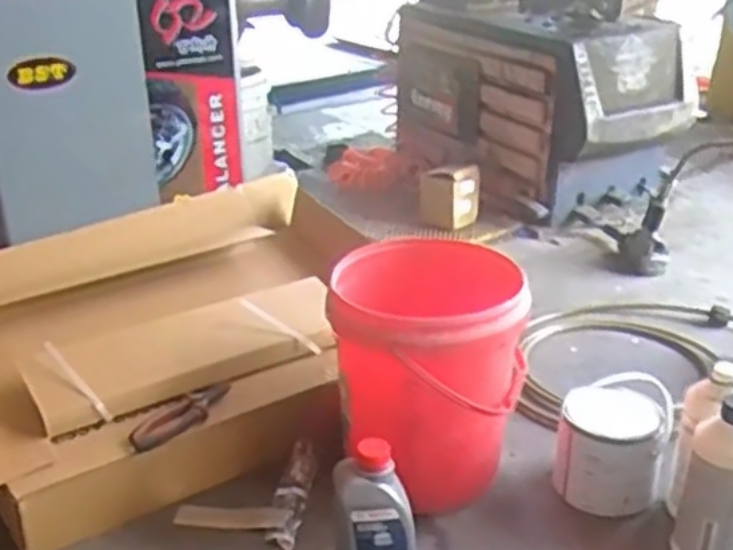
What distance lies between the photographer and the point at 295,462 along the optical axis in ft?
4.24

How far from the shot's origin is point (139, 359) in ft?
4.12

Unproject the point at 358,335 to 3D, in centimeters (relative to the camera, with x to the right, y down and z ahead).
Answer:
(-1.1, 8.0, 114.9)

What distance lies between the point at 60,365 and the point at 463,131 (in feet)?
4.67

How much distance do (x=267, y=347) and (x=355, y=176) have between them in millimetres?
1178

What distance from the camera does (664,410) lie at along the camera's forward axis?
1.26 meters

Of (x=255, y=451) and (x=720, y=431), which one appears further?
(x=255, y=451)

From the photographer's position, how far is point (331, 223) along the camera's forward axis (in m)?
1.71

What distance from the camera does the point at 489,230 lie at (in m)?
2.09

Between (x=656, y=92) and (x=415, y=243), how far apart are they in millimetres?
1136

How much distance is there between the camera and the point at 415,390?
1.12 meters

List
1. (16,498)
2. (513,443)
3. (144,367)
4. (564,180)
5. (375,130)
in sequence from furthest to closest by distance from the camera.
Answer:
(375,130) > (564,180) > (513,443) > (144,367) > (16,498)

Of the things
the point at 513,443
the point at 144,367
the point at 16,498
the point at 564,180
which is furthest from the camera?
the point at 564,180

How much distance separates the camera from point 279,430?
129.0cm

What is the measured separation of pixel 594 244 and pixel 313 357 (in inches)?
41.17

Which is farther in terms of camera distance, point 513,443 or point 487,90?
point 487,90

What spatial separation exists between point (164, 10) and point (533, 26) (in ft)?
3.54

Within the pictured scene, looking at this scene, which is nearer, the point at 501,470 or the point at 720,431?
the point at 720,431

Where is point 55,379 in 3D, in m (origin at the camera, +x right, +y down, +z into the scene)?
(-0.419, 0.141, 1.158)

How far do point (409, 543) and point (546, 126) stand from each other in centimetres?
125.8

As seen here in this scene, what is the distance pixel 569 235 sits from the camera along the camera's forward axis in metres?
2.22

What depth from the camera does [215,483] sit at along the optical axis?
1.25m

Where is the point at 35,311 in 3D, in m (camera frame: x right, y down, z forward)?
(-0.523, 0.058, 1.364)
